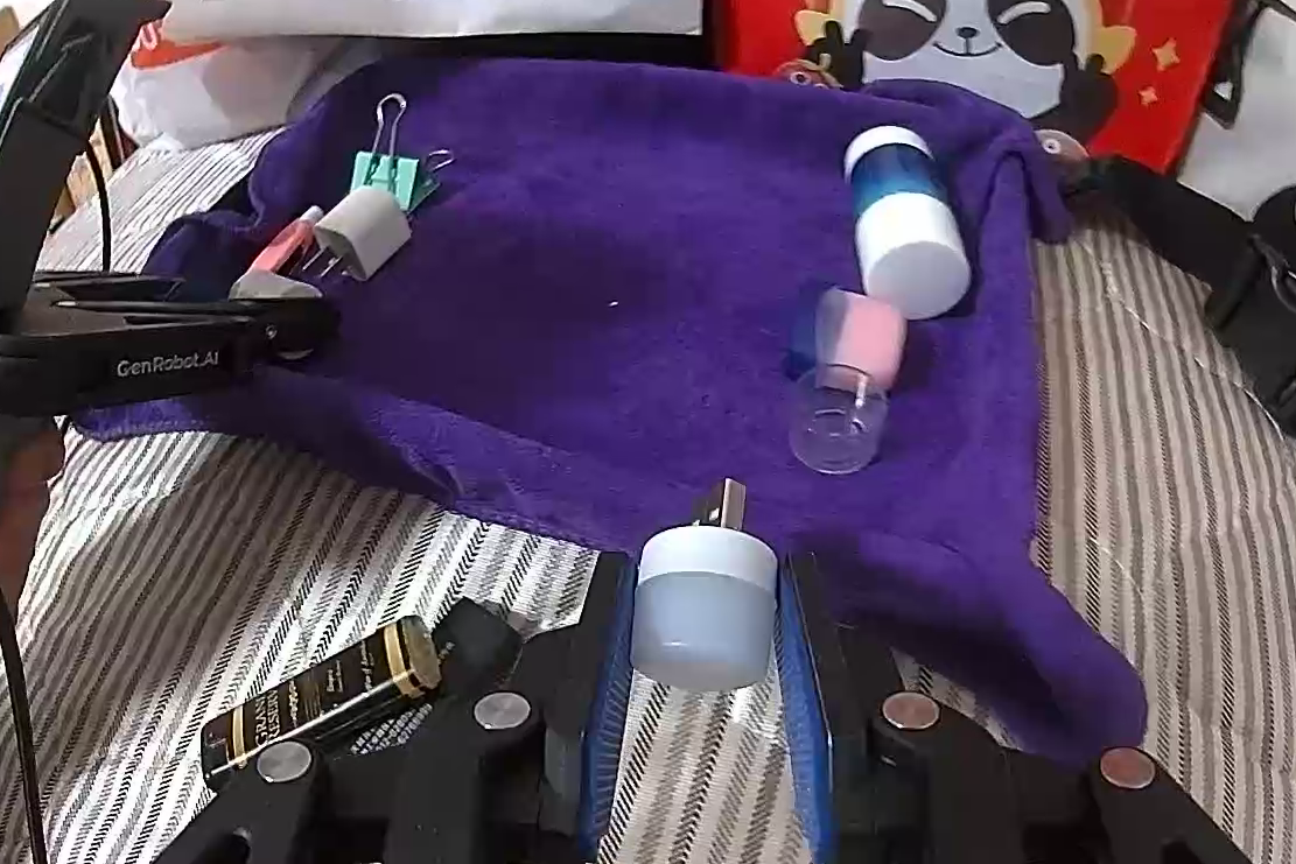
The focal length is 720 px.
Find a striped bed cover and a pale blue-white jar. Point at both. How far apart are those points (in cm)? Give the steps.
Striped bed cover: at (1275, 650), depth: about 16.0 cm
Pale blue-white jar: at (703, 615), depth: about 10.5 cm
Offset in the image plane: about 18.2 cm
Depth offset = 16.0 - 10.5 = 5.5 cm
Straight-line distance = sqrt(offset in the image plane^2 + depth offset^2) = sqrt(18.2^2 + 5.5^2) = 19.0 cm
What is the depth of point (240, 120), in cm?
36.4
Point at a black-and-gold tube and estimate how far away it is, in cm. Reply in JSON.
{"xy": [330, 696], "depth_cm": 15.0}
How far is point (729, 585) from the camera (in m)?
0.106
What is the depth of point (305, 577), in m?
0.190
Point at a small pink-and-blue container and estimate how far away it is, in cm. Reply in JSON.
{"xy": [861, 335], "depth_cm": 21.5}
